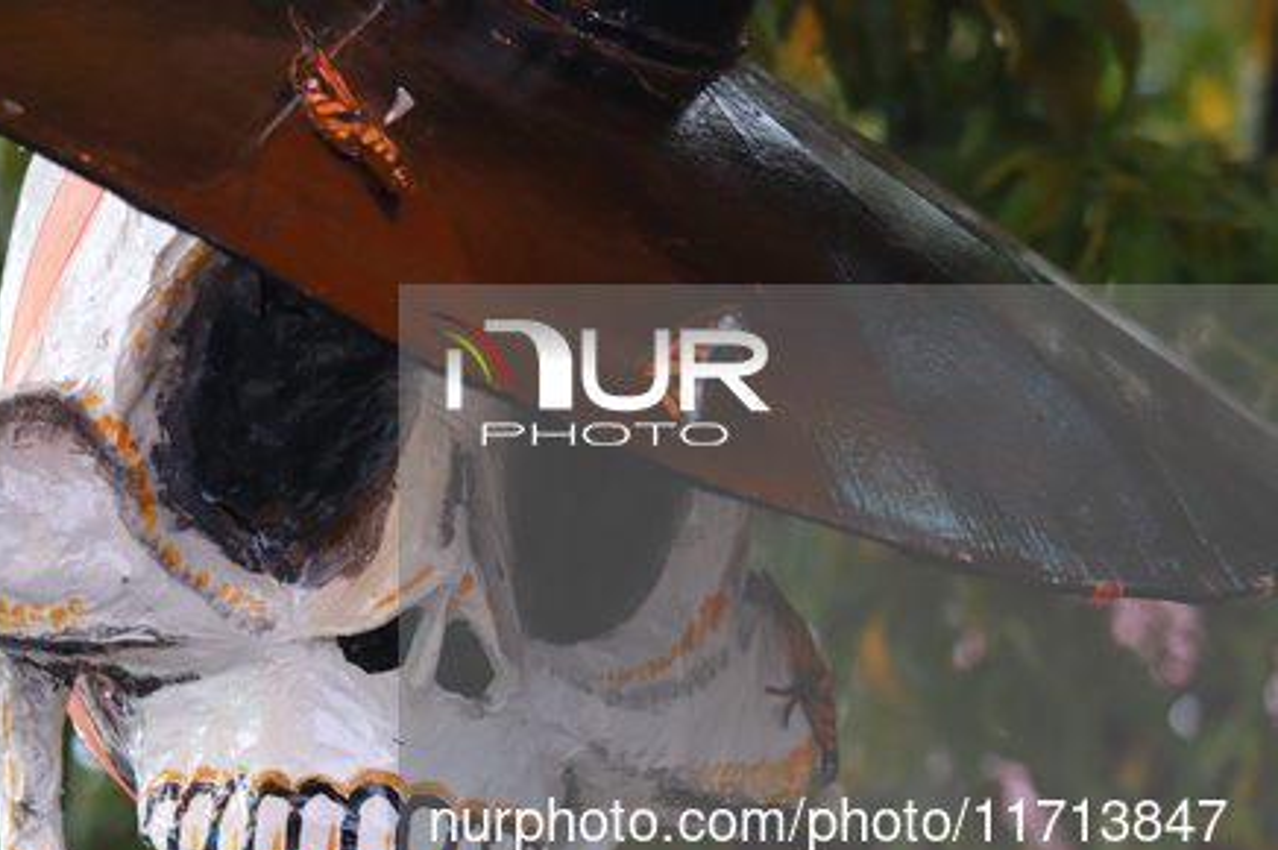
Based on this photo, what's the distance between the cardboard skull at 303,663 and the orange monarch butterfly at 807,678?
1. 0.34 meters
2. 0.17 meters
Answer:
1. 0.34 meters
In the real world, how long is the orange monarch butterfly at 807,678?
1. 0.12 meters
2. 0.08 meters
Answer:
1. 0.12 meters
